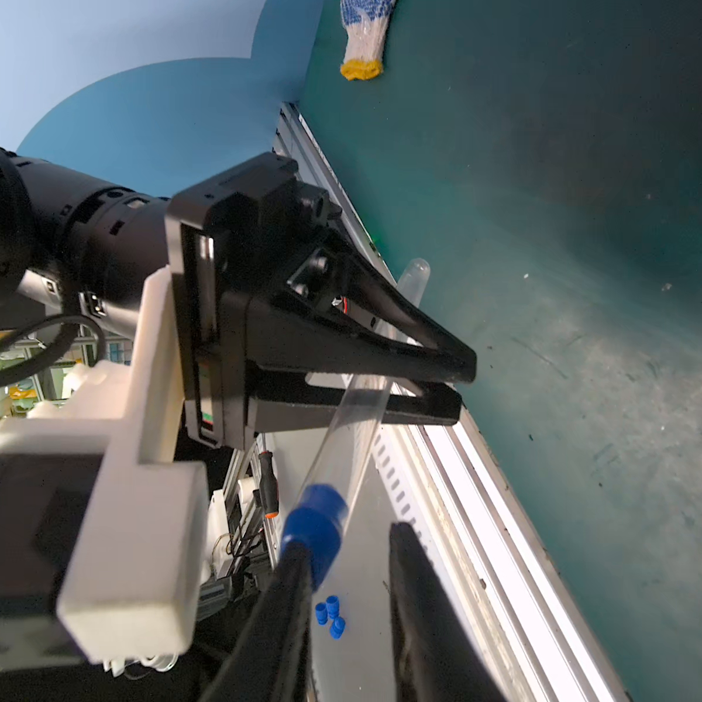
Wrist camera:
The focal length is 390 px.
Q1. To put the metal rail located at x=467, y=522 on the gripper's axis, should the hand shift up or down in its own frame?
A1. down

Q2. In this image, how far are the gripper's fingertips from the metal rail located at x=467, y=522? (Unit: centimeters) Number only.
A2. 22.9

